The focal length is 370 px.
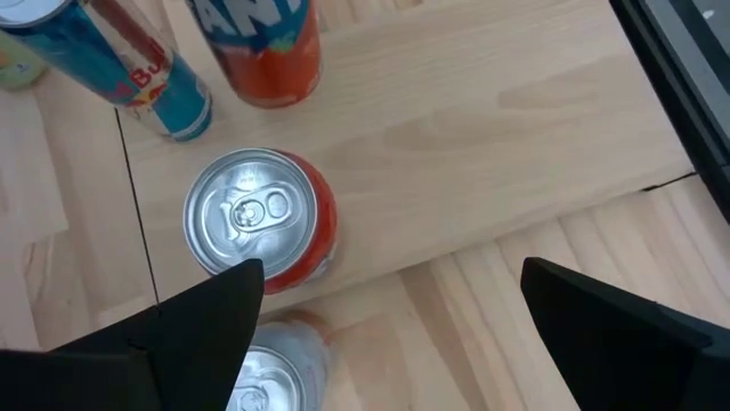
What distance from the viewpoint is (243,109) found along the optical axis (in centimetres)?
28.9

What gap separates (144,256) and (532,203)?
1.037ft

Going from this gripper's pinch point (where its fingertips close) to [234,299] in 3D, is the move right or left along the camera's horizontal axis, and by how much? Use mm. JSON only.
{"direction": "left", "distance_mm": 40}

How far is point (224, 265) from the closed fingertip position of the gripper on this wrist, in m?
0.076

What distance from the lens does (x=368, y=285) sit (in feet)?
1.004

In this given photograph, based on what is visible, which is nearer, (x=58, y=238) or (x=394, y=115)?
(x=394, y=115)

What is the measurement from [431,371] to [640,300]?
243 millimetres

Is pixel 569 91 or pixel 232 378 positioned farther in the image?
pixel 569 91

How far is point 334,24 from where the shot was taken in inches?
13.79

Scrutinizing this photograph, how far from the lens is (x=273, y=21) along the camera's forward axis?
185mm

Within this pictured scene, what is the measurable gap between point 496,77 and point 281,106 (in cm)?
17.1

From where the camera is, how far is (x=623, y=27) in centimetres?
33.1

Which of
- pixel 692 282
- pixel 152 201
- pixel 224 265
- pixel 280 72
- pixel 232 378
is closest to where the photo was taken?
pixel 232 378

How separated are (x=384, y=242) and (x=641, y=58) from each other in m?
0.287

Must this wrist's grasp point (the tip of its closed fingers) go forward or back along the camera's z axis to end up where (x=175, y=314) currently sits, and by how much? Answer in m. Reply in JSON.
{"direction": "back", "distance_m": 0.039}

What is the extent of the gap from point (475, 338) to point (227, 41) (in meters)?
0.272

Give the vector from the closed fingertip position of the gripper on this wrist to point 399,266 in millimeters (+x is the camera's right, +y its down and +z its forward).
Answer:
(17, 23, 156)

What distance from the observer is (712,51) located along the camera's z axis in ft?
4.041

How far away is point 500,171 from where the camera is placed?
27.8 cm

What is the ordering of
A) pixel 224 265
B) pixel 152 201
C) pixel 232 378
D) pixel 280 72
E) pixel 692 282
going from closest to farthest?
pixel 232 378 → pixel 224 265 → pixel 280 72 → pixel 152 201 → pixel 692 282

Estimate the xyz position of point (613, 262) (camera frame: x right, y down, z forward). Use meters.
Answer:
(0.210, 0.045, 0.305)

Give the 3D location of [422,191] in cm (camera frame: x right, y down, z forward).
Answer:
(4.5, -1.3, 27.6)

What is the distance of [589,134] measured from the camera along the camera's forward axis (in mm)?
283

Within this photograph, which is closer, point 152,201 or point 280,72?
point 280,72

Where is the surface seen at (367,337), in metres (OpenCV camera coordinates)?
(0.005, 0.105, 0.299)

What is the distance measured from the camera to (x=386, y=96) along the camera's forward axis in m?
0.290

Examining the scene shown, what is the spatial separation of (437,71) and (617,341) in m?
0.260
